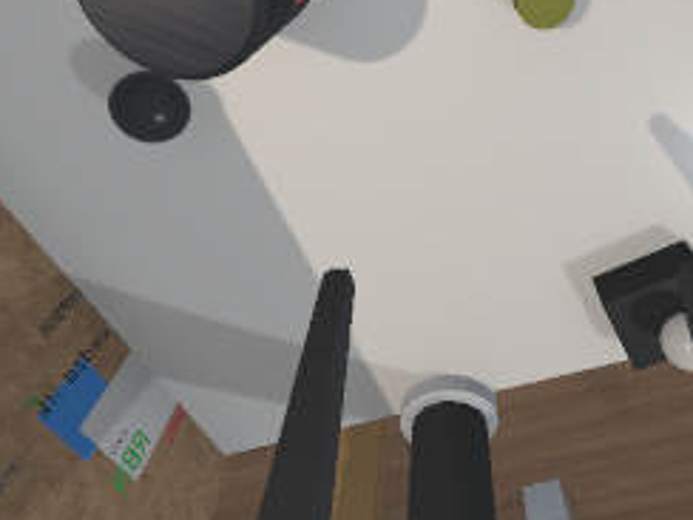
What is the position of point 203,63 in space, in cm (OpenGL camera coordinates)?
(-5.6, 8.2, -23.2)

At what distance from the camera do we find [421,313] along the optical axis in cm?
44.2

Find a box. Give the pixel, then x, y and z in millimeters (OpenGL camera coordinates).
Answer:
[643, 302], at (223, -33, -361)

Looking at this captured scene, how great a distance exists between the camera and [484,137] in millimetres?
342

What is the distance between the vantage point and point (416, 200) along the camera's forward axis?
37.9 centimetres

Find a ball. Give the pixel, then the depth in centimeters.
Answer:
[149, 106], 32.5 centimeters

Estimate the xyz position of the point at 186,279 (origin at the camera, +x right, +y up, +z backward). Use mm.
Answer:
(-117, -12, -453)

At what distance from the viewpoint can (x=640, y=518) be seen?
2085 millimetres

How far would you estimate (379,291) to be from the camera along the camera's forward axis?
434mm

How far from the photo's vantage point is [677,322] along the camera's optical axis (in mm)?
344

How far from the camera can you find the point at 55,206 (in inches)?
16.83

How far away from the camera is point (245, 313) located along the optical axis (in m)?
0.47
